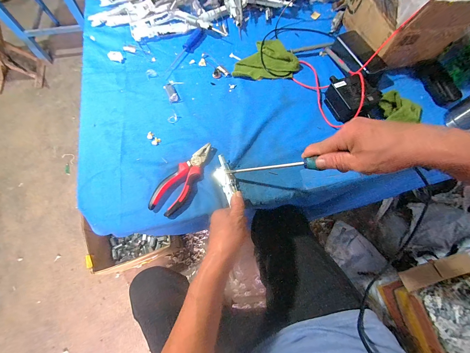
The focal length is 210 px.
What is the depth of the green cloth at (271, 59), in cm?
51.8
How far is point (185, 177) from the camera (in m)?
0.39
